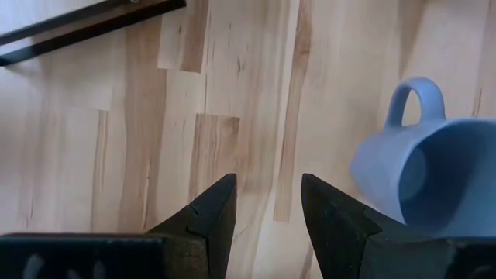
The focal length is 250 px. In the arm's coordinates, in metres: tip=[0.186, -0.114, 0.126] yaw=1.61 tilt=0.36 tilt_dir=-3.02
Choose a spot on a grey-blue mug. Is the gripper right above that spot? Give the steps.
Grey-blue mug: at (424, 163)
Going straight down, the gripper lands at: (265, 162)
Gap right in the image: about 0.149 m
Gap up in the image: about -0.002 m
Image right, in the arm's axes = (cos(yaw), sin(yaw)) = (cos(1.61), sin(1.61)) = (-0.039, 0.999)
Image up, in the arm's axes = (-sin(yaw), cos(yaw)) = (-0.999, -0.039)
Move = gap right * image right + gap up * image up = 0.149 * (-0.039, 0.999) + (-0.002) * (-0.999, -0.039) = (-0.004, 0.149) m
New position = tip + move = (0.186, -0.114) + (-0.004, 0.149) = (0.182, 0.035) m
Distance to move = sqrt((-0.004)^2 + 0.149^2) = 0.149 m
Lined up (within 0.02 m)? 0.149 >= 0.02, so no
